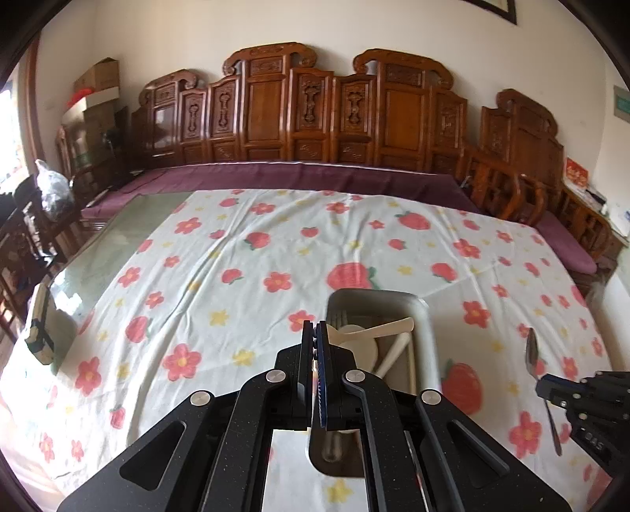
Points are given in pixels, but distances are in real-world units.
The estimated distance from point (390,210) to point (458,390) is 43 centimeters.
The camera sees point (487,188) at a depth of 76 centimeters.
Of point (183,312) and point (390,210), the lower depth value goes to point (183,312).
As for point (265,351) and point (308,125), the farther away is point (308,125).
